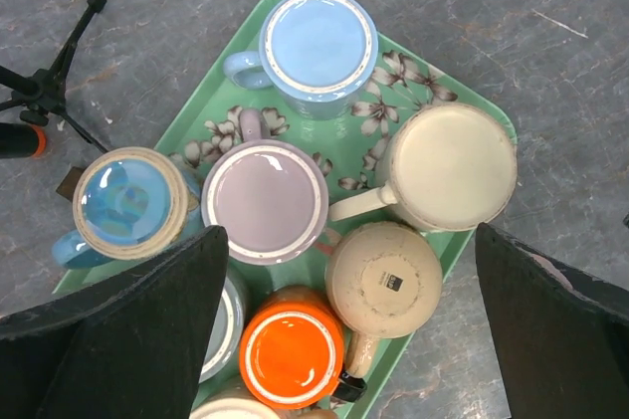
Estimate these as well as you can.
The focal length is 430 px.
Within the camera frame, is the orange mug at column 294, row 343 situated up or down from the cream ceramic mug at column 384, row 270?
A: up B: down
B
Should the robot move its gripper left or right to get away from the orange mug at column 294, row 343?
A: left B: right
B
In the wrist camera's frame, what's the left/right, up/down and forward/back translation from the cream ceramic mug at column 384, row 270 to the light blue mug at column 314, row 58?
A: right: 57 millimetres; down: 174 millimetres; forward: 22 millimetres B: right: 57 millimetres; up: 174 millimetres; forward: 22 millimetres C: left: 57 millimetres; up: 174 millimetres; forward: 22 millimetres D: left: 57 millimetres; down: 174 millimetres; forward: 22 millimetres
C
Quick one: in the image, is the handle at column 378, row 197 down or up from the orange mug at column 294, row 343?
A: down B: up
B
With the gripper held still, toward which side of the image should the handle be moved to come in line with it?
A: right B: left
B
